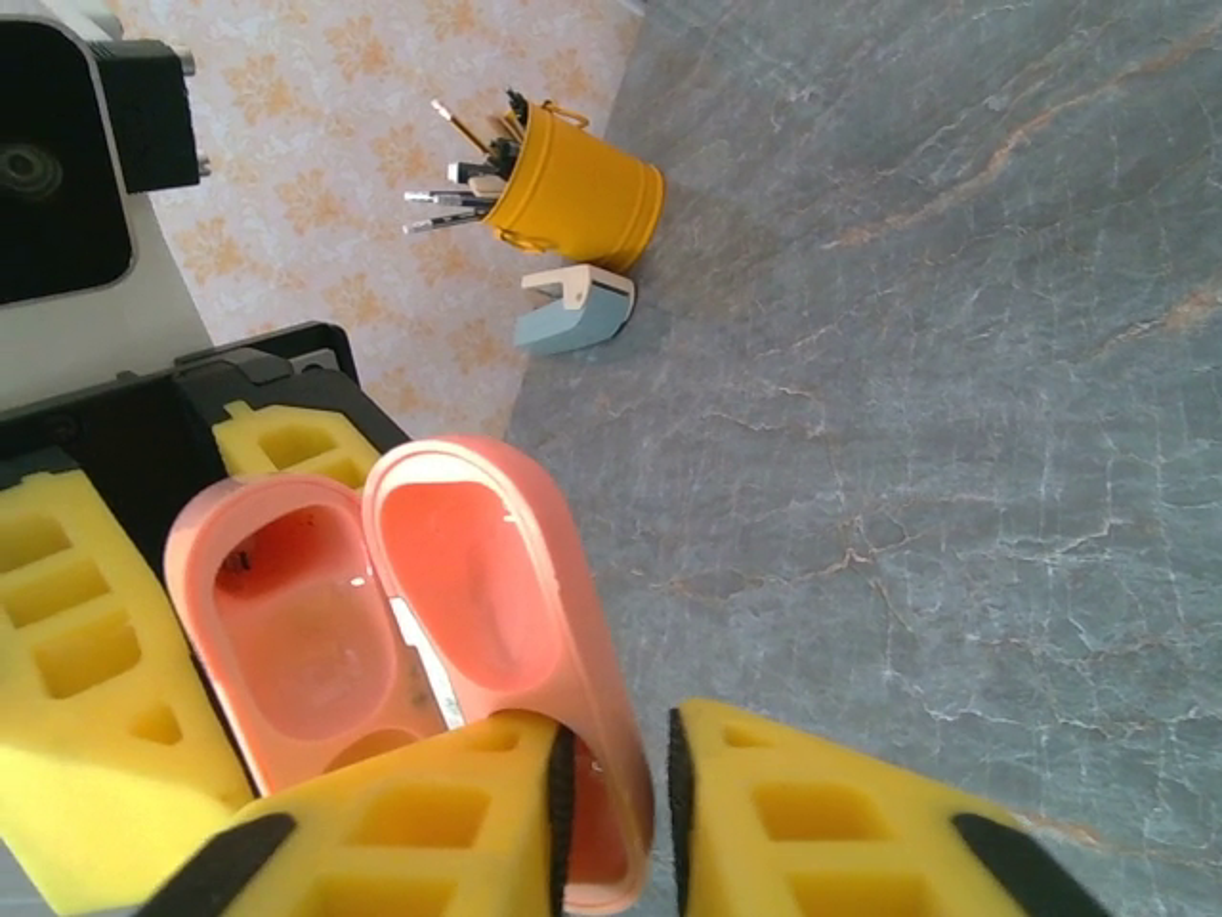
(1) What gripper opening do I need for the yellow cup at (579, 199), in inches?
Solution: 4.4 inches
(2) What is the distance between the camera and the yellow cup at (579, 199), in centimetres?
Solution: 53.2 centimetres
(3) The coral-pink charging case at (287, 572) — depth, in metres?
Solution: 0.099 metres
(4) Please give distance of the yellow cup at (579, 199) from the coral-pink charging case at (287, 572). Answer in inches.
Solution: 18.7 inches
